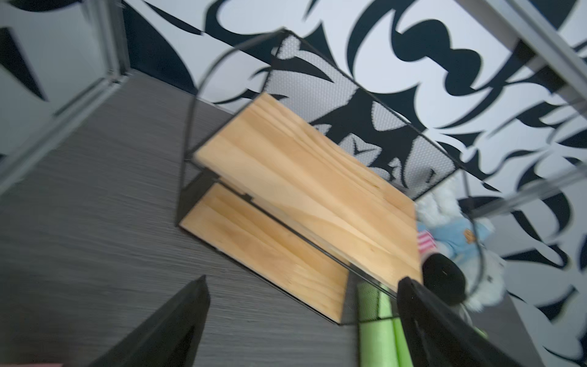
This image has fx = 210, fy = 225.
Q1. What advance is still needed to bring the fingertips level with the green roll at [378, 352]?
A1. The forward distance from the fingertips along the approach axis to the green roll at [378, 352] is 10.0 cm.

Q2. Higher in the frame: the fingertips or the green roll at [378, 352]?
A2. In the frame, the fingertips appear higher than the green roll at [378, 352].

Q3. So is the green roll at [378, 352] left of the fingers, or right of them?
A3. In the photo, the green roll at [378, 352] is found to the right of the gripper.

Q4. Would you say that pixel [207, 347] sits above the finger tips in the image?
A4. No.

